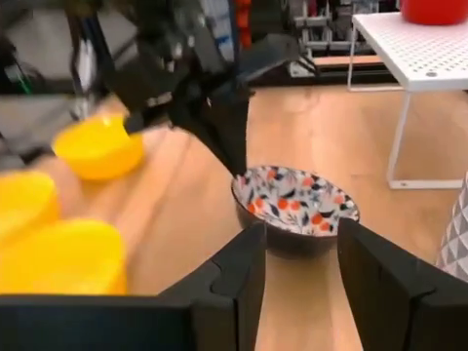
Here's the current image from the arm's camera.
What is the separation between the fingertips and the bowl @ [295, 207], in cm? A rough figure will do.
21 cm.

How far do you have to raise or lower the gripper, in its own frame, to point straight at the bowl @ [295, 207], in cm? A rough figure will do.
Down by 9 cm.

